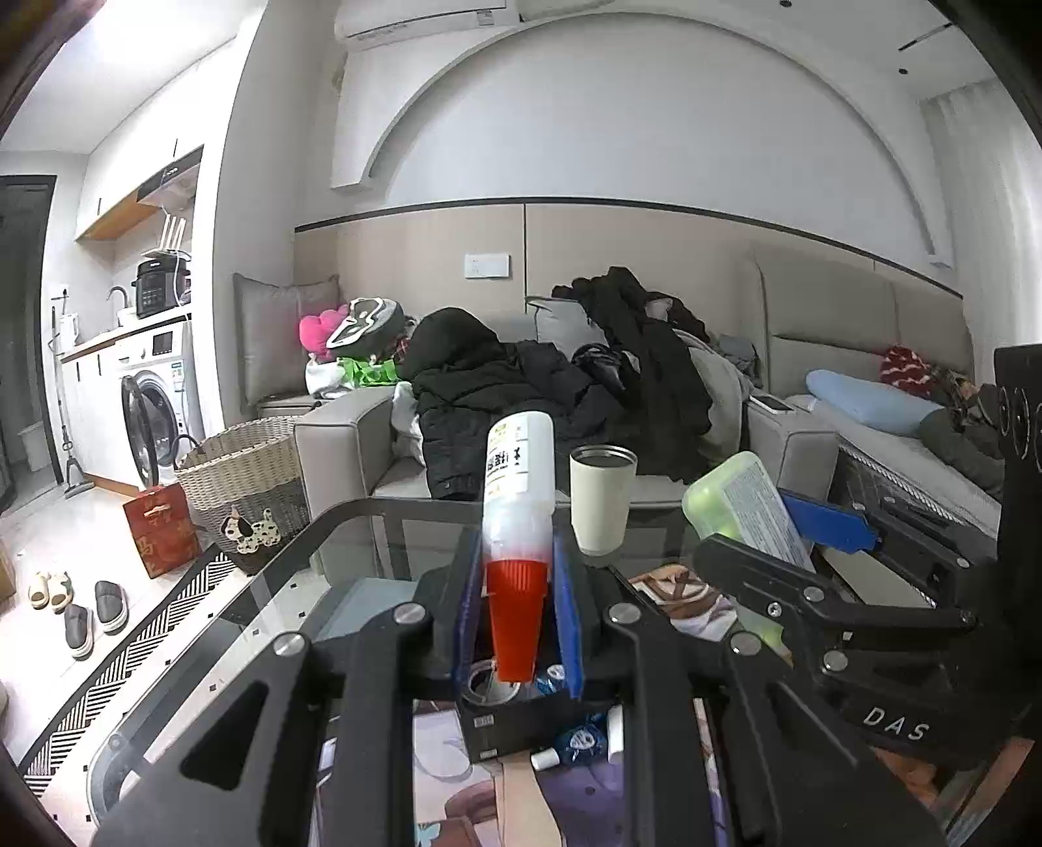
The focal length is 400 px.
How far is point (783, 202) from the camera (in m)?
1.256
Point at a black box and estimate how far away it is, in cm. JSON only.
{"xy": [521, 730], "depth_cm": 21.9}
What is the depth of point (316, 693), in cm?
6.2
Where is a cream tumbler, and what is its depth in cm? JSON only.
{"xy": [601, 498], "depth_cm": 47.1}
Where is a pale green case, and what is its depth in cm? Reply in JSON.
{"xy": [736, 498], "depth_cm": 13.1}
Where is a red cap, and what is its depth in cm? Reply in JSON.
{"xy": [517, 610], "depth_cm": 10.8}
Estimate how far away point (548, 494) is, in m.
0.121
